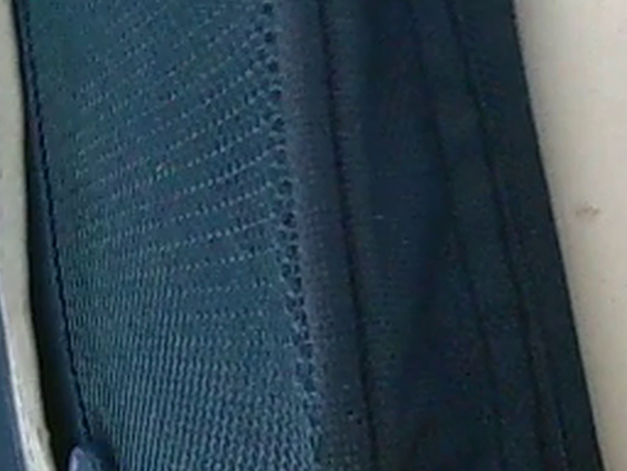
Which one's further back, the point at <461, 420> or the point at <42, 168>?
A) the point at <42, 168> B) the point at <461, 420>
A)
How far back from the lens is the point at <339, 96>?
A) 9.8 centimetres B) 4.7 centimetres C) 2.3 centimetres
A)
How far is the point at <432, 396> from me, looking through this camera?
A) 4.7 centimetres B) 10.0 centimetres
B)
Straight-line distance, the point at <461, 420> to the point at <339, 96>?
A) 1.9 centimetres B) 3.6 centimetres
B)
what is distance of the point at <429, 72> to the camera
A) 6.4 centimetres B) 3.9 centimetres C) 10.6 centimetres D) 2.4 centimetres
C)
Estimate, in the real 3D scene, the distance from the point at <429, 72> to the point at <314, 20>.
1.5 centimetres
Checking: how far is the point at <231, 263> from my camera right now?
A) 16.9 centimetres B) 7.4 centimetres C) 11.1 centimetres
C)
